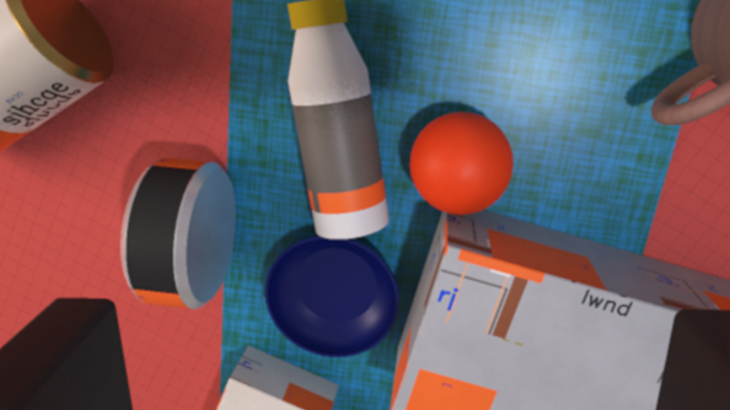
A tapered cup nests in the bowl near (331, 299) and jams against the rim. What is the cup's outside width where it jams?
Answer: 8.1 centimetres
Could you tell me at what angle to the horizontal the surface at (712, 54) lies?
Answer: 88 deg
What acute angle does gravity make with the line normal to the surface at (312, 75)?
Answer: 21 deg
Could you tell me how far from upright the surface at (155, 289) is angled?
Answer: 66 deg
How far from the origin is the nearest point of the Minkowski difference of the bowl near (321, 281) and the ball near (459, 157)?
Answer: 4.8 centimetres
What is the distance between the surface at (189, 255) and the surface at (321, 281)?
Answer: 10.1 centimetres
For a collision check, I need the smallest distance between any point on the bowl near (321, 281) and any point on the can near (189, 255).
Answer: 2.6 centimetres
